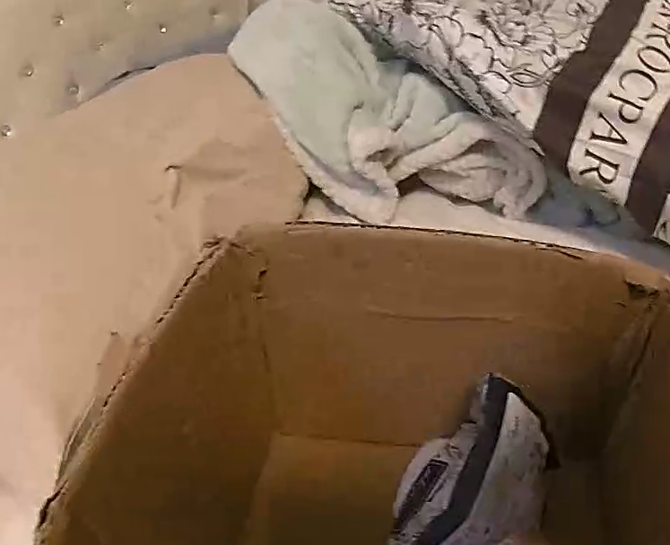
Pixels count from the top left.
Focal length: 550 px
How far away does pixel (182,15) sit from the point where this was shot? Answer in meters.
1.269 m
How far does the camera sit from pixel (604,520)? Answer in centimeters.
26.4 cm
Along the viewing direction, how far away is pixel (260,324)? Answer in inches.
11.4 in
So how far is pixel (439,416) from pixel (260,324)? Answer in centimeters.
11.3 cm
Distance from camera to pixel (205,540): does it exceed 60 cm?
no
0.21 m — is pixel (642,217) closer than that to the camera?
no
